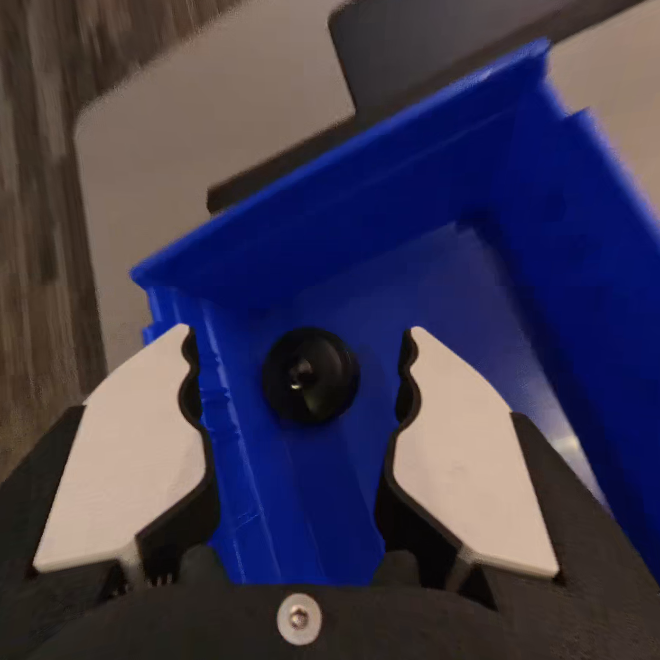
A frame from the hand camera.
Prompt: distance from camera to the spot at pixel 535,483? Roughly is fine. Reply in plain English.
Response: The spot at pixel 535,483 has a depth from the camera of 3 in.

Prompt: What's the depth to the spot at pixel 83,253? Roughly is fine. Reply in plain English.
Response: From where the picture was taken, the spot at pixel 83,253 is about 54 in away.

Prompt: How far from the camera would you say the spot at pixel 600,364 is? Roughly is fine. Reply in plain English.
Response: In camera coordinates, the spot at pixel 600,364 has a depth of 8 in.

